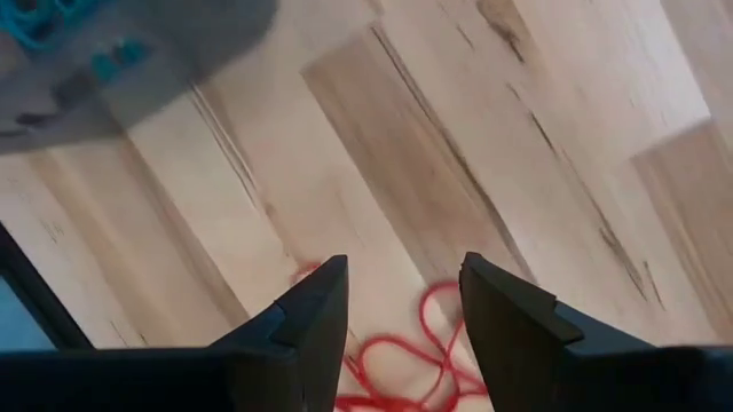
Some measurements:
> How much more distant from the viewpoint is point x=290, y=132 than point x=535, y=374? (Unit: cm) Return JSON.
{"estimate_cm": 10.1}
> Which would the camera see as farther away: point x=45, y=140 or point x=512, y=395? Return JSON.
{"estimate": "point x=45, y=140"}
> Say how far point x=274, y=283 is from point x=290, y=132. (Unit: cm) Return JSON.
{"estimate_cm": 7.4}
